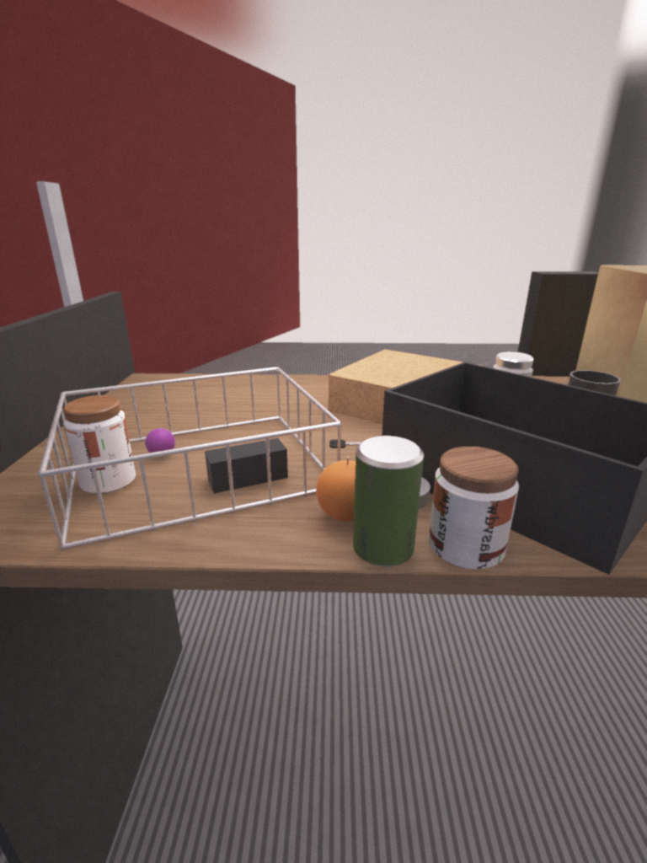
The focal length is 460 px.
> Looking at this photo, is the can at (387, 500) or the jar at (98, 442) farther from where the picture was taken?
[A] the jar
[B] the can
A
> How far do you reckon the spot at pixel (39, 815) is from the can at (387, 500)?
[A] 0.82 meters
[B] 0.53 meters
A
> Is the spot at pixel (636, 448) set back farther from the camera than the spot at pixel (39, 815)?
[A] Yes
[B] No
B
